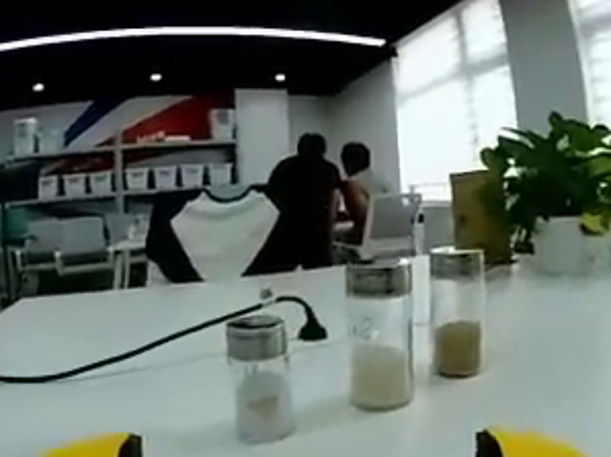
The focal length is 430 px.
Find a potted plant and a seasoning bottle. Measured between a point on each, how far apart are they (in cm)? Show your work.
Potted plant: pixel (560, 179), depth ≈ 81.6 cm
Seasoning bottle: pixel (378, 292), depth ≈ 33.0 cm
Offset across the image ≈ 51.7 cm
Depth offset = 81.6 − 33.0 = 48.6 cm
Total distance = √(offset across the image² + depth offset²) = √(51.7² + 48.6²) = 71.0 cm
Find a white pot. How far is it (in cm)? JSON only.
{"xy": [560, 251], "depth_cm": 83.0}
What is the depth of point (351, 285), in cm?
34.1
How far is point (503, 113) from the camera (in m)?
2.937
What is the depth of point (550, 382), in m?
0.351
